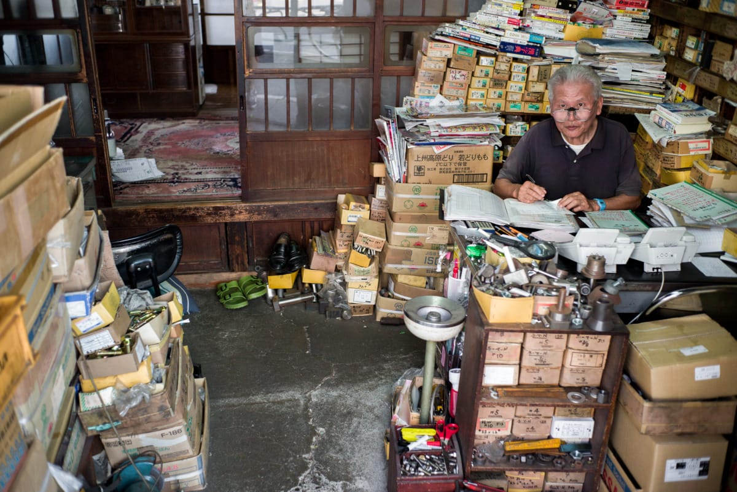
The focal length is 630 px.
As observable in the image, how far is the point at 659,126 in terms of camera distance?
11.5 ft

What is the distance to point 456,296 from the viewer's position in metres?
2.73

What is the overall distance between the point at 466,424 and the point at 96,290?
1376 millimetres

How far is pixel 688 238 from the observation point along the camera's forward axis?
2281 millimetres

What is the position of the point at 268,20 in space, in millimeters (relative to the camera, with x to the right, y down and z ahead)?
(-605, -1359, 3807)

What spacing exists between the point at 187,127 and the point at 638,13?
172 inches

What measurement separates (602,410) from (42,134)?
188 cm

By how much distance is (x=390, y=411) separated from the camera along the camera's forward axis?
307 cm

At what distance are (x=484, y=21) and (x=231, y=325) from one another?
239 centimetres

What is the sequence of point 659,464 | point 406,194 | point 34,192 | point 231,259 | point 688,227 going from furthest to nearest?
point 231,259, point 406,194, point 688,227, point 659,464, point 34,192

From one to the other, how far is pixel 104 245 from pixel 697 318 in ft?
7.26

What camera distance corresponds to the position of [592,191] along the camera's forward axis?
10.3 ft

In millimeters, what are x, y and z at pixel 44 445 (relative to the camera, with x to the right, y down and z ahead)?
(-880, 541, 1717)

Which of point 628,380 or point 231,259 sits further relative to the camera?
point 231,259

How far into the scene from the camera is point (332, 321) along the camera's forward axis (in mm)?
3926

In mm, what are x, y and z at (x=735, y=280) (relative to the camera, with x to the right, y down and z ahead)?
(1298, 123, 2236)

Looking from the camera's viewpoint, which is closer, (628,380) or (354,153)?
(628,380)

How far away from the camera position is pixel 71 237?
1.81 metres

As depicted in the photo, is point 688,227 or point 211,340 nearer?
point 688,227

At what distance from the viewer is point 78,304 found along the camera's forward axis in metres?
2.01

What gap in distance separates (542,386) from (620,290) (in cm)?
43

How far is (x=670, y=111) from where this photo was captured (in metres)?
3.38

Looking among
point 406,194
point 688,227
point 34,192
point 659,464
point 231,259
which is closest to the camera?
point 34,192
